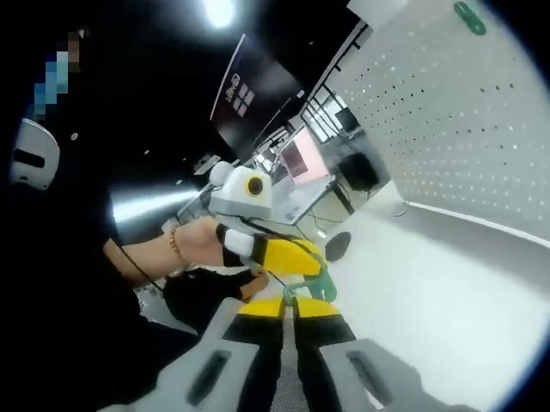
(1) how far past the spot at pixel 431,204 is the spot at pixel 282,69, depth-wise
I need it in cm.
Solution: approximately 12.8 cm
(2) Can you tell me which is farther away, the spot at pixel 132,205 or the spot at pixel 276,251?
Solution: the spot at pixel 132,205
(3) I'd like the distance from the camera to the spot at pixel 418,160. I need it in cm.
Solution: approximately 28.5 cm
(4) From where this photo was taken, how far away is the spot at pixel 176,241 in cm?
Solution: approximately 24.9 cm
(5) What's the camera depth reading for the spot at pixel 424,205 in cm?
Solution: approximately 35.7 cm
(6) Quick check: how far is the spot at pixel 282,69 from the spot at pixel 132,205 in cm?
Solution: approximately 459.8 cm
